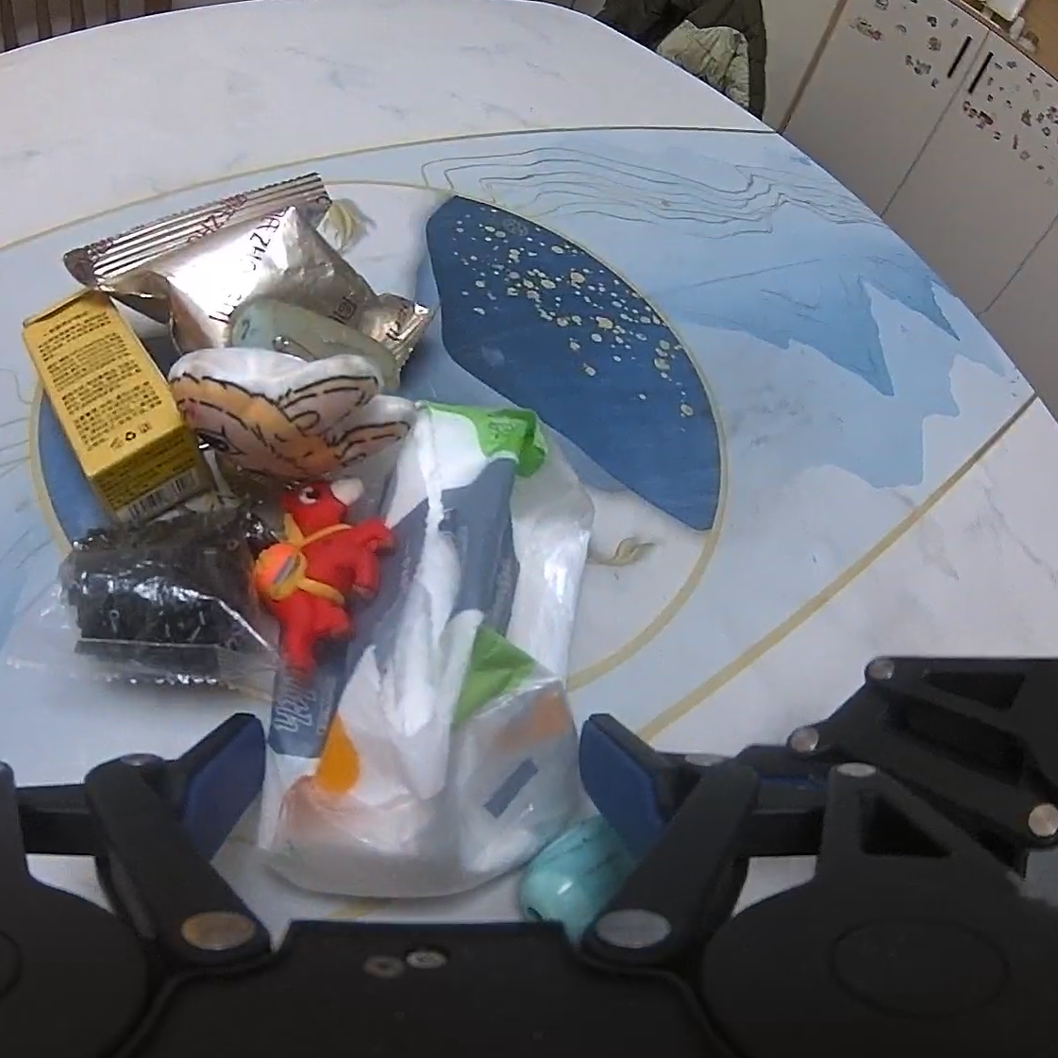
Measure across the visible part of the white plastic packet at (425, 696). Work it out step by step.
Physical size ≈ 10.9 cm
Opposite edges: (414, 895), (443, 406)
Apparent size = √((443 − 414)² + (895 − 406)²) = 490 px
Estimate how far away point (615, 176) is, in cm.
32.8
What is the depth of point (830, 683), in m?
0.198
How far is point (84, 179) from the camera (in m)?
0.266
